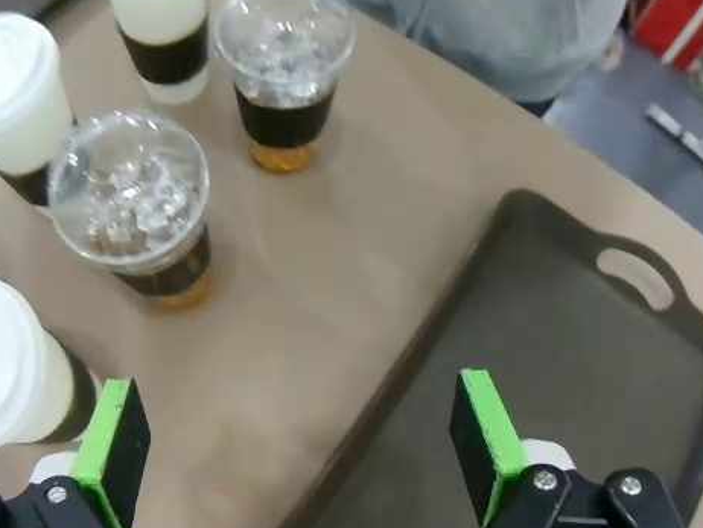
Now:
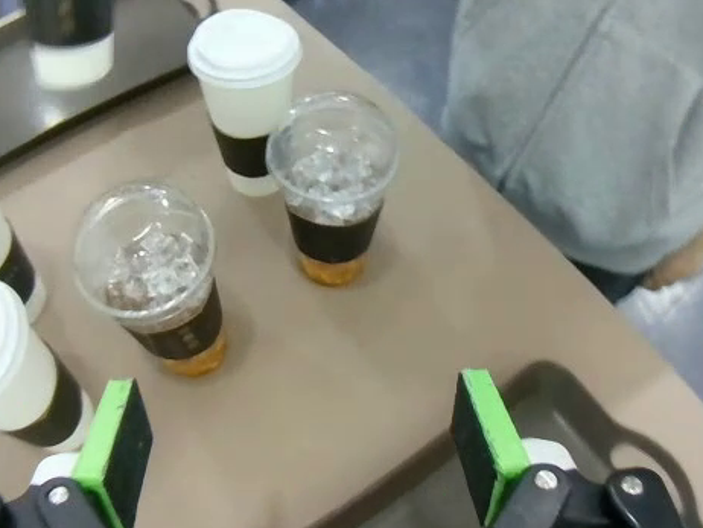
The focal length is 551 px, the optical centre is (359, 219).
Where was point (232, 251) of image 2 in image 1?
hidden
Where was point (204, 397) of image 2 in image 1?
[208, 322]
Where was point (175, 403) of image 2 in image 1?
[181, 339]
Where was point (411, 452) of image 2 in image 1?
[423, 309]
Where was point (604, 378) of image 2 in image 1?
[566, 195]
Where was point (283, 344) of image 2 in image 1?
[265, 243]
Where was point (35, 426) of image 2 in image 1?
[66, 421]
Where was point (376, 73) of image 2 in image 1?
out of view
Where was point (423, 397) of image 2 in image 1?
[416, 254]
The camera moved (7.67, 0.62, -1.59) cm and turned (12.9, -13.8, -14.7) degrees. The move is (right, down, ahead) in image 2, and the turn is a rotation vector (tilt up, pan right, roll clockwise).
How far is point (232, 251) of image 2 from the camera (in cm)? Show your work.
In image 1: hidden, so can't triangulate
Depth ≈ 49.6 cm
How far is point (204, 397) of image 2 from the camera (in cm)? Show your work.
In image 1: (208, 322)
Lens distortion: too large to triangulate
Depth ≈ 41.3 cm
